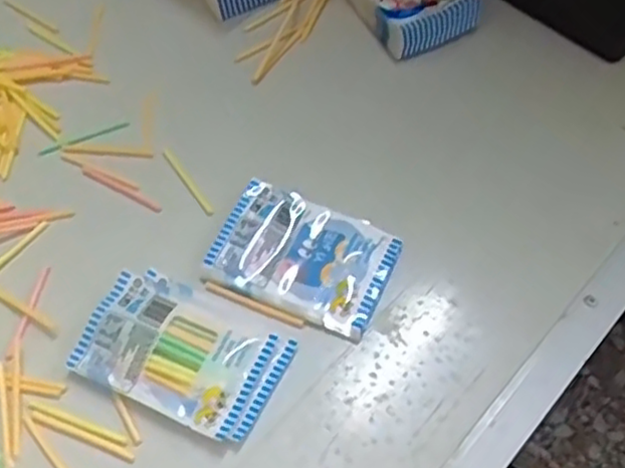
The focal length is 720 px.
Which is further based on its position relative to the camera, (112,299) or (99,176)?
(99,176)

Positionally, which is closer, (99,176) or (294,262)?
(294,262)

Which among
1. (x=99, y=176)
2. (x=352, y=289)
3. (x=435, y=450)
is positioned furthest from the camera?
(x=99, y=176)

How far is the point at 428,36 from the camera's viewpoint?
1.707ft

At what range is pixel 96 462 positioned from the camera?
0.383 meters

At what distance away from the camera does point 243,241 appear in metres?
0.439

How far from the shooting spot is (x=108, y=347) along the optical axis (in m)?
0.406

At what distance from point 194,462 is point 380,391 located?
0.108 m

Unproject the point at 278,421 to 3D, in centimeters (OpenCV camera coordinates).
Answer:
(-1.9, 10.3, 39.5)

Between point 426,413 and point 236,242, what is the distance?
0.492 ft

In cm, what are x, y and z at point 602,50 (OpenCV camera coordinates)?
(20.1, -12.7, 49.7)

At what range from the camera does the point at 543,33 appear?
537 millimetres

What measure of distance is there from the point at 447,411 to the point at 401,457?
0.119 ft

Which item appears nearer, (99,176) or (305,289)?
(305,289)

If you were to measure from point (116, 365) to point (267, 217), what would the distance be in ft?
0.411

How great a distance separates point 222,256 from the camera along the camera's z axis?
0.434 meters

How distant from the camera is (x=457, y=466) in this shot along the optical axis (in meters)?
0.375

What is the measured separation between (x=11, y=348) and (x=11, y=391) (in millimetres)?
26

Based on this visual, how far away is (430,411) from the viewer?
390 mm

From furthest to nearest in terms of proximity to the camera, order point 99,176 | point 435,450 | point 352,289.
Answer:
1. point 99,176
2. point 352,289
3. point 435,450

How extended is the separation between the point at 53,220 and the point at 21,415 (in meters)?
0.128

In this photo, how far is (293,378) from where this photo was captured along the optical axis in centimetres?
40.4

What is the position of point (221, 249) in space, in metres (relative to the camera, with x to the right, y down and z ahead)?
(-0.055, 0.010, 0.436)
